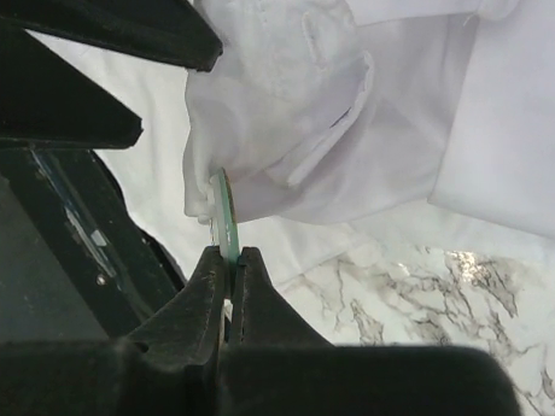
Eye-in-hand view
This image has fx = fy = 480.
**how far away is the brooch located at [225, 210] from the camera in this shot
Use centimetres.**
13.6

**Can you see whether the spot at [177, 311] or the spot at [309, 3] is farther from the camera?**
spot at [309, 3]

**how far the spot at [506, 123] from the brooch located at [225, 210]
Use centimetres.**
17.1

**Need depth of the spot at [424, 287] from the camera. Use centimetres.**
31.1

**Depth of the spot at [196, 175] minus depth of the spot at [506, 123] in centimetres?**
-9.0

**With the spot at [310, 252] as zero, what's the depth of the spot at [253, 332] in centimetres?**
-25.2

